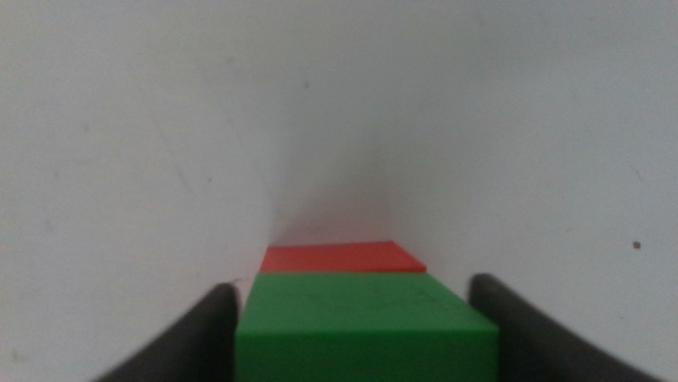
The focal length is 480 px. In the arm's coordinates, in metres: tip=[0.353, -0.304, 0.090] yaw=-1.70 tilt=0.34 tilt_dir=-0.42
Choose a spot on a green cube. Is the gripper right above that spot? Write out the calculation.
Green cube: at (360, 325)
Spot straight below the gripper: (359, 308)
Gap right in the image: about -0.002 m
Gap up in the image: about 0.004 m
Image right, in the arm's axes = (cos(yaw), sin(yaw)) = (cos(-1.70), sin(-1.70)) = (-0.129, -0.992)
Image up, in the arm's axes = (-sin(yaw), cos(yaw)) = (0.992, -0.129)
Move = gap right * image right + gap up * image up = -0.002 * (-0.129, -0.992) + 0.004 * (0.992, -0.129) = (0.004, 0.001) m
Goal = tip + move = (0.353, -0.304) + (0.004, 0.001) = (0.357, -0.303) m
Length of the move = sqrt(0.004^2 + 0.001^2) = 0.004 m
Lined up (within 0.02 m)? 0.004 < 0.02, so yes
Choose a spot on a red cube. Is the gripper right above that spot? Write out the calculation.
Red cube: at (339, 258)
Spot straight below the gripper: (359, 308)
Gap right in the image: about -0.001 m
Gap up in the image: about 0.004 m
Image right, in the arm's axes = (cos(yaw), sin(yaw)) = (cos(-1.70), sin(-1.70)) = (-0.129, -0.992)
Image up, in the arm's axes = (-sin(yaw), cos(yaw)) = (0.992, -0.129)
Move = gap right * image right + gap up * image up = -0.001 * (-0.129, -0.992) + 0.004 * (0.992, -0.129) = (0.004, 0.000) m
Goal = tip + move = (0.353, -0.304) + (0.004, 0.000) = (0.357, -0.304) m
Length of the move = sqrt(0.004^2 + 0.000^2) = 0.004 m
Lined up (within 0.02 m)? 0.004 < 0.02, so yes
